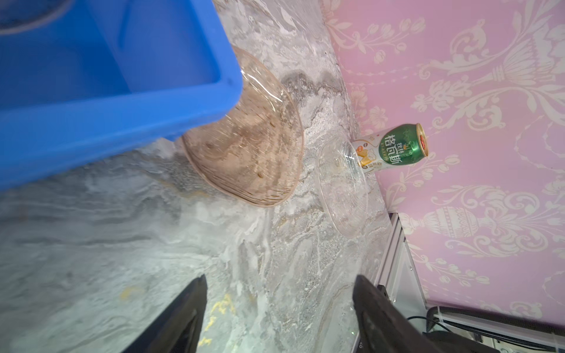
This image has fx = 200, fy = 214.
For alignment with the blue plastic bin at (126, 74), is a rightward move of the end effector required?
No
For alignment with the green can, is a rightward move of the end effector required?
Yes
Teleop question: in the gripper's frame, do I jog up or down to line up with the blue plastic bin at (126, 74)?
You'd move up.
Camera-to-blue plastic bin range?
That's 139 mm.
